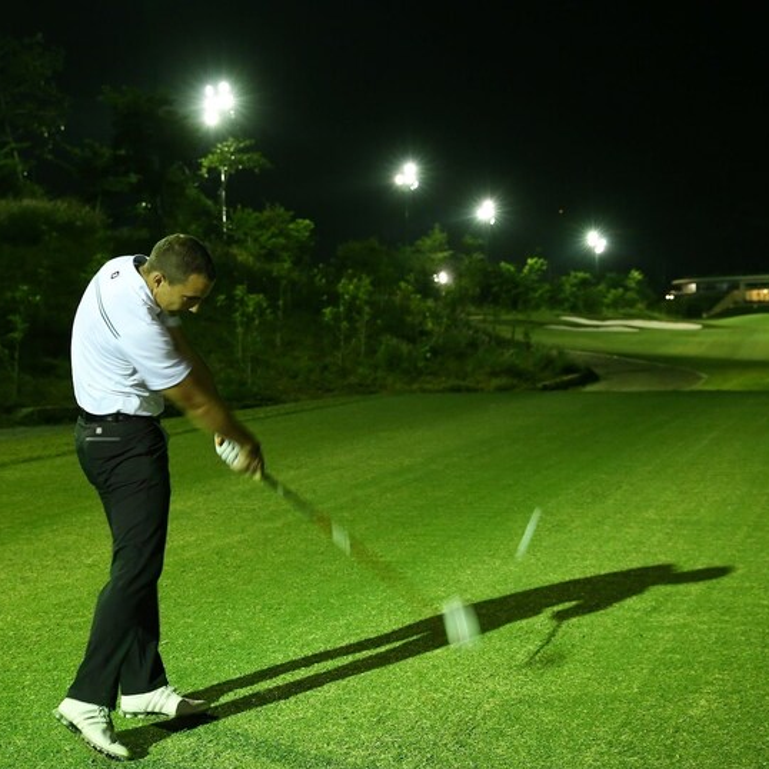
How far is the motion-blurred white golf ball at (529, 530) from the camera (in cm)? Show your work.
Edge pixels: (539, 508), (517, 559)
True size: about 40.0 cm
Size in the image = sqrt((539 - 517)^2 + (559 - 508)^2) = 56 px
Focal length: about 1250 px
Distance = focal length * true size / size in the image = 1250 * 40.0 / 56 = 892.9 cm
